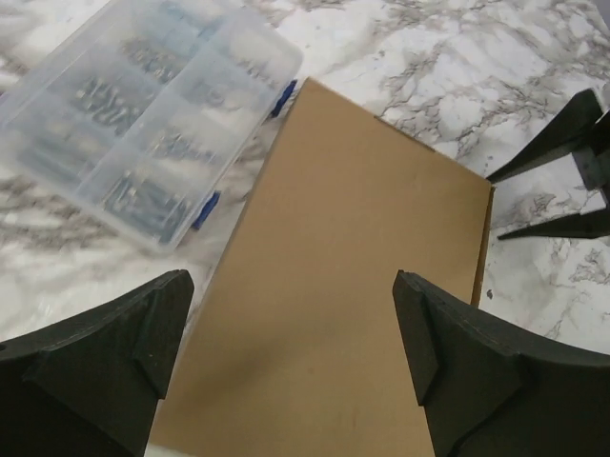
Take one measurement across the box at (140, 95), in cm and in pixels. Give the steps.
Actual size: about 15.5 cm
Endpoints: (65, 43), (233, 160)
Apparent size = sqrt((233 - 65)^2 + (160 - 43)^2) = 205 px
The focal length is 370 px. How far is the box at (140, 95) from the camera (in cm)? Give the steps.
Depth = focal length * actual size / apparent size = 370 * 15.5 / 205 = 28.0 cm
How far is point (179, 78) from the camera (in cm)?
31.3
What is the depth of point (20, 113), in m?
0.259
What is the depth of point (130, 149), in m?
0.280
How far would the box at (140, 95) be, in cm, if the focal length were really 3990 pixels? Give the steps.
Depth = focal length * actual size / apparent size = 3990 * 15.5 / 205 = 301.7 cm
